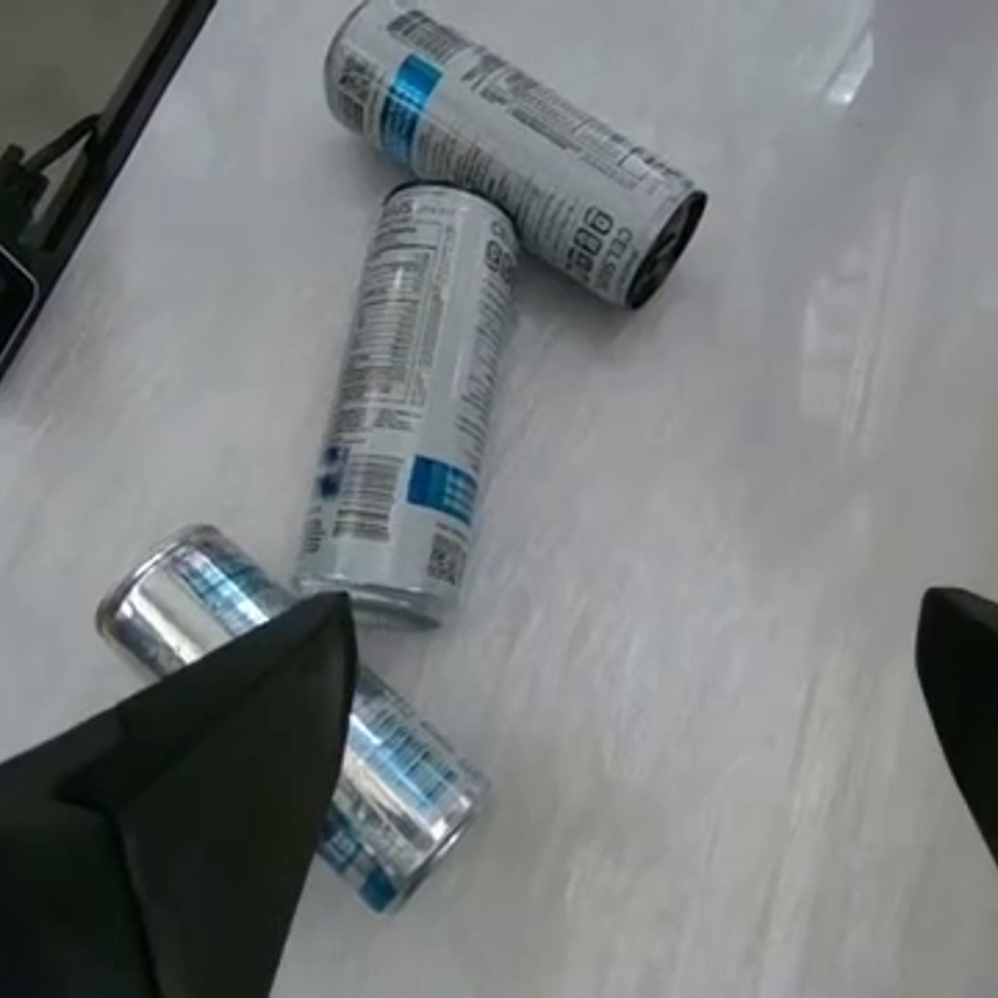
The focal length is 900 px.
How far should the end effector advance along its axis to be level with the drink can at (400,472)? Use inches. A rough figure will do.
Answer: 7in
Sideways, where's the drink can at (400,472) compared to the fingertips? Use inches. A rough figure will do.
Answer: 2in left
